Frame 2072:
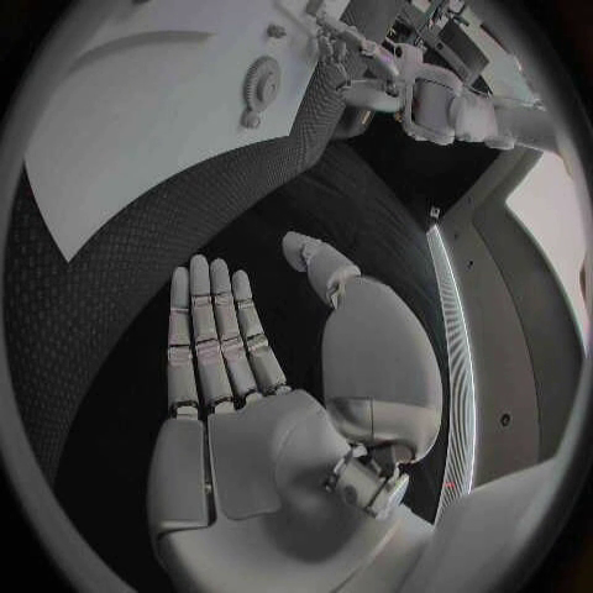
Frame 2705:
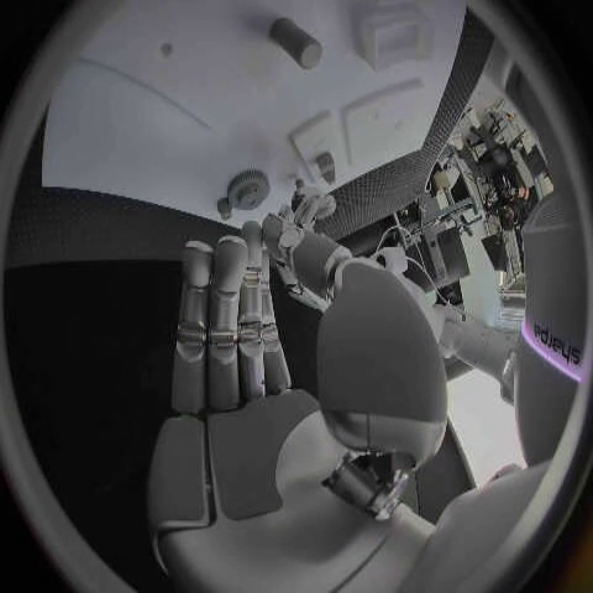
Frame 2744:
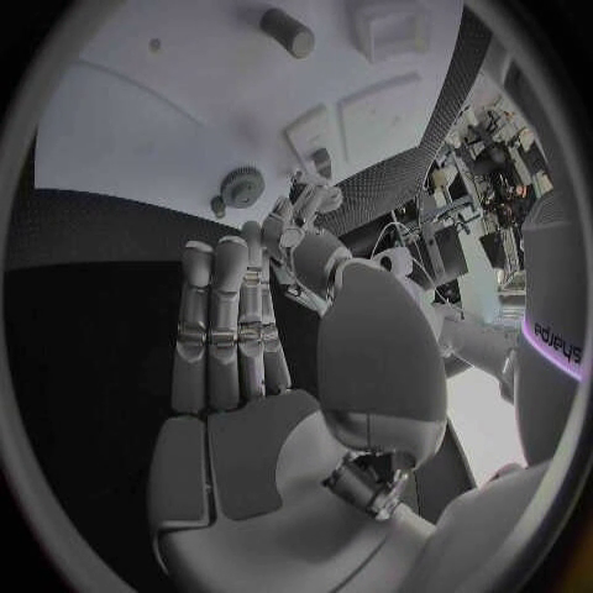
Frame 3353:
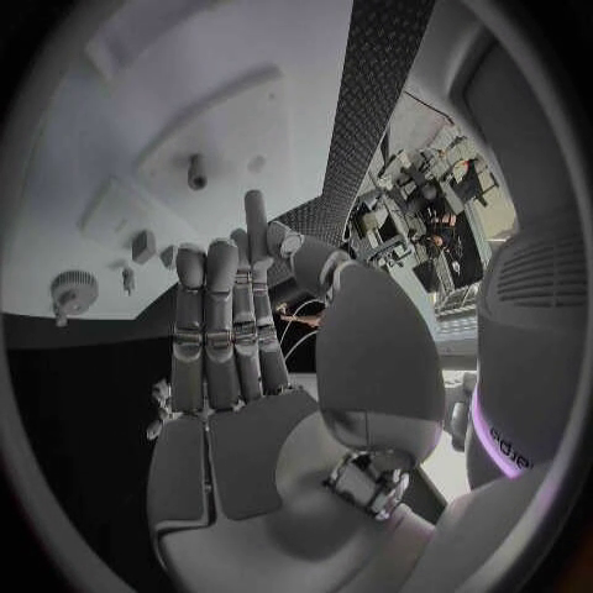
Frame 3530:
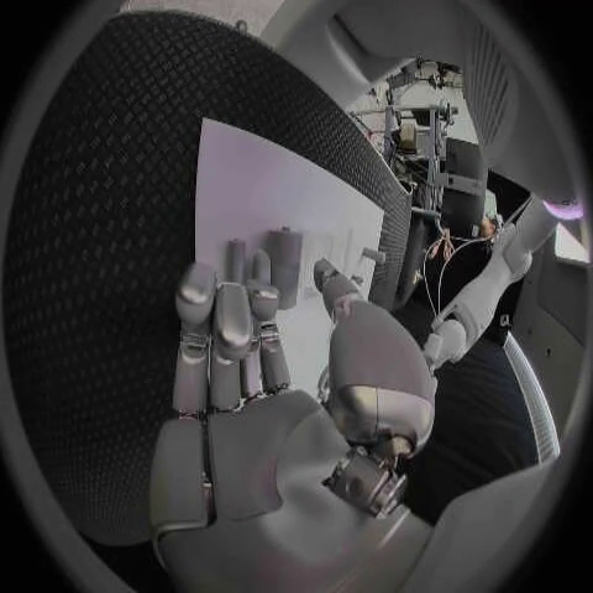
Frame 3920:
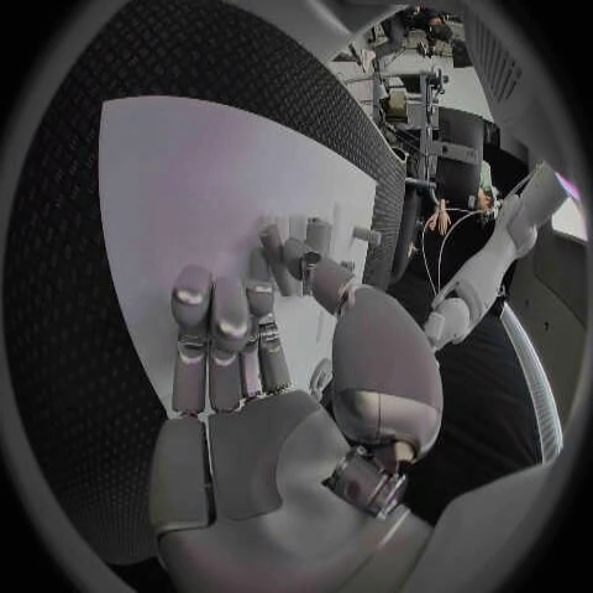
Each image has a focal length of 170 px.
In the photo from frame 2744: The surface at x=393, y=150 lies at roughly 22.6 cm from the camera.
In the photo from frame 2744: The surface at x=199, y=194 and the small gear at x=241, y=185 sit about 5.9 cm from each other.
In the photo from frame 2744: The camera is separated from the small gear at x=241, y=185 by 18.9 cm.
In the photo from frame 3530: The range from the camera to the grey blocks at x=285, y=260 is 14.0 cm.
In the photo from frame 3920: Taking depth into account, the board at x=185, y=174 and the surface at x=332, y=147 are 17.0 cm apart.
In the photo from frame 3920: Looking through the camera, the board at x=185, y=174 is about 8.0 cm away.
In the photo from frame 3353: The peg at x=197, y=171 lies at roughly 8.7 cm from the camera.
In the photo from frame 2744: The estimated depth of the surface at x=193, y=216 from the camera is 22.2 cm.
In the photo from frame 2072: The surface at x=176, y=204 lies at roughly 16.5 cm from the camera.
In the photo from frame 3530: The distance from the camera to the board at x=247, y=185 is 12.9 cm.
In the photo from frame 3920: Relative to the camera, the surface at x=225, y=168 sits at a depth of 9.7 cm.
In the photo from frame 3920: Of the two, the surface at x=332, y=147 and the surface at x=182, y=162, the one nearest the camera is the surface at x=182, y=162.
